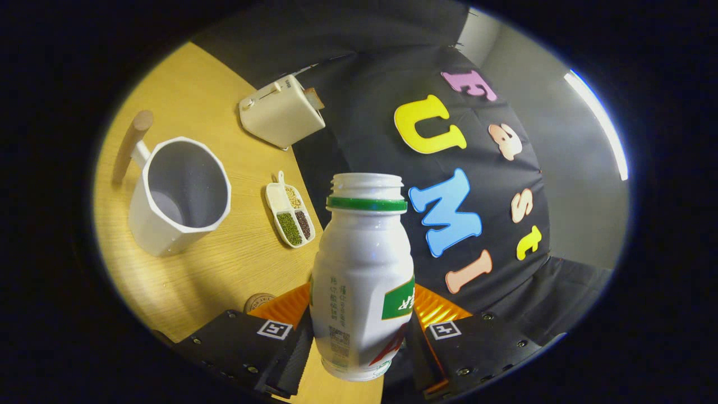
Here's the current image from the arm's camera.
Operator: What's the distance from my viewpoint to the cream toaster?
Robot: Approx. 0.347 m
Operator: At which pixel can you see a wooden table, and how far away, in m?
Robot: x=224, y=269, 0.164 m
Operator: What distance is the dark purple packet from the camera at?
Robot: I don't see any dark purple packet in this image.
